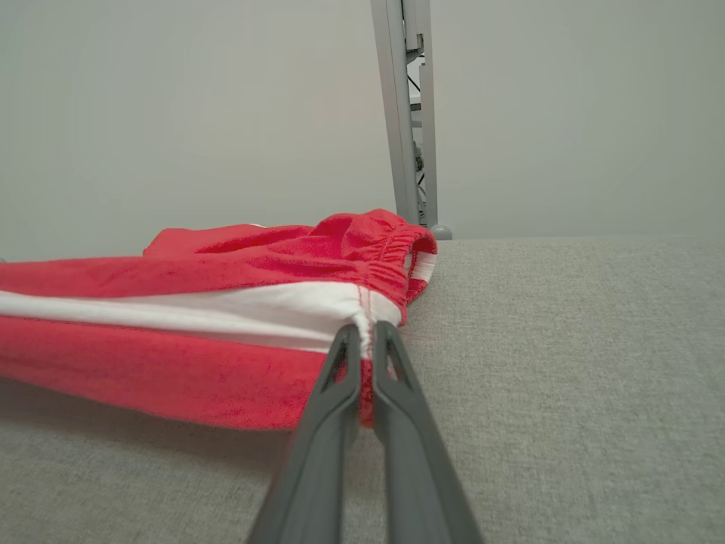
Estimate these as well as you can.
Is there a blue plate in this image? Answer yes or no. no
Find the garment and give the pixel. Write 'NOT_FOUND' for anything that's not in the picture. (x=144, y=332)
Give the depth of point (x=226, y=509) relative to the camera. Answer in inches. 6 inches
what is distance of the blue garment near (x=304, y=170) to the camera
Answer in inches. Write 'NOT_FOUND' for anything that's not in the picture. NOT_FOUND
